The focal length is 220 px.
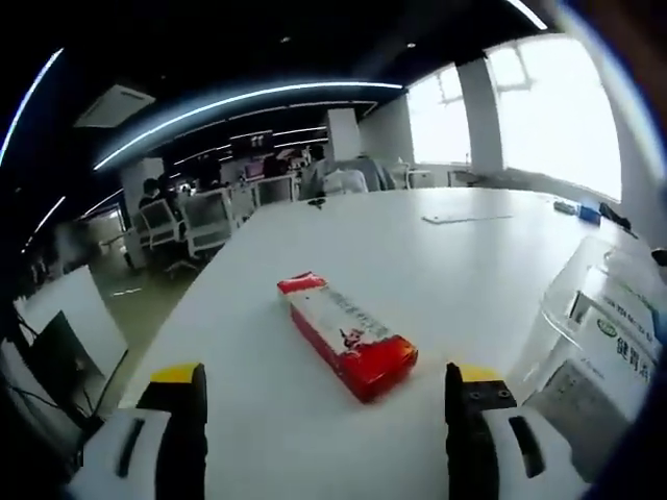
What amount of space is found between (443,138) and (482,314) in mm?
4143

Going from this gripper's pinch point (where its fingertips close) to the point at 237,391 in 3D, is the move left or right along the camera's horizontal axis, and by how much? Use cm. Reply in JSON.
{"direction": "left", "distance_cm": 6.3}

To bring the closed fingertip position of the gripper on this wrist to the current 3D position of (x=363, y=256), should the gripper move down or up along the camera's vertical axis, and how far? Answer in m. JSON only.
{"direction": "up", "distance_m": 0.063}

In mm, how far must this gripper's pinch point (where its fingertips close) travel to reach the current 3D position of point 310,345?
46

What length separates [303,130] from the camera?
513.8 centimetres

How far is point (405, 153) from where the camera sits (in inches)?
167.15

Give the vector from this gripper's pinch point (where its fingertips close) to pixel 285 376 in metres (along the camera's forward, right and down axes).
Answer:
(0.015, -0.029, 0.027)

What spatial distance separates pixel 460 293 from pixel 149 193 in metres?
3.32

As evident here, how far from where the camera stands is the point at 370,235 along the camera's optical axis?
1.300 feet

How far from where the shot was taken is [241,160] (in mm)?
2823

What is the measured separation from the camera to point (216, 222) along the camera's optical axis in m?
1.74

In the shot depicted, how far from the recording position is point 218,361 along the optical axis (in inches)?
6.04

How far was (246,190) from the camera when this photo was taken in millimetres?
2346

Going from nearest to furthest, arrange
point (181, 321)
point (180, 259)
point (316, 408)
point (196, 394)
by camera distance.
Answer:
point (196, 394)
point (316, 408)
point (181, 321)
point (180, 259)

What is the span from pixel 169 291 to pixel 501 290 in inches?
108.49

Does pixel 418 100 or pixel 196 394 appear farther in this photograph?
pixel 418 100

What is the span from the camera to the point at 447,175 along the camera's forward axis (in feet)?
9.39

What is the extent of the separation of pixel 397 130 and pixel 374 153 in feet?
3.90

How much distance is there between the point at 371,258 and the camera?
303mm

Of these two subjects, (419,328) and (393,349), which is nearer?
(393,349)

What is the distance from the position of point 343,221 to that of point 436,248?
0.833 feet

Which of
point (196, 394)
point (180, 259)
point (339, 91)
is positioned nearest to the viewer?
point (196, 394)

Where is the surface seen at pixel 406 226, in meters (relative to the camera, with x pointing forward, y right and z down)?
(0.429, 0.158, -0.080)

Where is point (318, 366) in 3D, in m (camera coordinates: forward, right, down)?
(0.146, -0.008, 0.072)

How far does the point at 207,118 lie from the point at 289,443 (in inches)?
215.81

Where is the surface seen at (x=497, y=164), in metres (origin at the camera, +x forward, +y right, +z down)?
(2.085, 2.246, -1.365)

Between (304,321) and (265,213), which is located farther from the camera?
(265,213)
